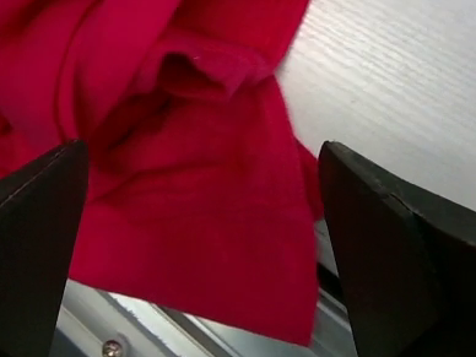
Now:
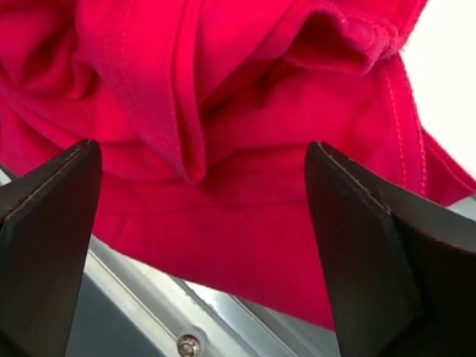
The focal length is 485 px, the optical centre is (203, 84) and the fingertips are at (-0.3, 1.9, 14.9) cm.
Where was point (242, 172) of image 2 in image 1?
[145, 191]
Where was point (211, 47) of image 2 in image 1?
[90, 84]
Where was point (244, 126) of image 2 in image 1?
[142, 151]
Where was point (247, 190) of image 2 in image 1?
[151, 207]
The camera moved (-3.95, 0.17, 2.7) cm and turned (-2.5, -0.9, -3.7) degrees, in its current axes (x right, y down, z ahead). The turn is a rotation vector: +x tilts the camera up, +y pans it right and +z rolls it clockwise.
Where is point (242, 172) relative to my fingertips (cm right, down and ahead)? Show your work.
In image 1: (145, 191)
Lens distortion: small
Without the rotation = (145, 191) rotated by (2.5, 0.9, 3.7) degrees = (147, 165)
Shift in x = 147 - 242 = -95 px
Pixels from centre = 147 - 203 = -56 px
Depth = (focal length * move right - pixels from centre * move ahead) / shift = (485 * (-3.95) - (-56) * 2.7) / (-95) = (-1915.75 - (-151.2)) / (-95) = -1764.55 / (-95) = 18.6 cm
Right of the camera = (x - centre x) * depth / focal length = (242 - 203) * 18.6 / 485 = 1.5 cm
Down from the camera = (y - centre y) * depth / focal length = (172 - 84) * 18.6 / 485 = 3.4 cm
Offset = (right, down, depth) - fingertips = (1.5, 3.4, 18.6) - (-0.3, 1.9, 14.9) = (1.8, 1.5, 3.7) cm
Would closing now pinch that exact spot? no
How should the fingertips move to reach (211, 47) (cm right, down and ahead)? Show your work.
In image 1: (90, 84)
Lens distortion: small
Without the rotation = (90, 84) rotated by (2.5, 0.9, 3.7) degrees = (99, 56)
Shift in x = 99 - 211 = -112 px
Pixels from centre = 99 - 203 = -104 px
Depth = (focal length * move right - pixels from centre * move ahead) / shift = (485 * (-3.95) - (-104) * 2.7) / (-112) = (-1915.75 - (-280.8)) / (-112) = -1634.95 / (-112) = 14.6 cm
Right of the camera = (x - centre x) * depth / focal length = (211 - 203) * 14.6 / 485 = 0.2 cm
Down from the camera = (y - centre y) * depth / focal length = (47 - 84) * 14.6 / 485 = -1.1 cm
Offset = (right, down, depth) - fingertips = (0.2, -1.1, 14.6) - (-0.3, 1.9, 14.9) = (0.5, -3.0, -0.3) cm
Would closing now pinch that exact spot? no
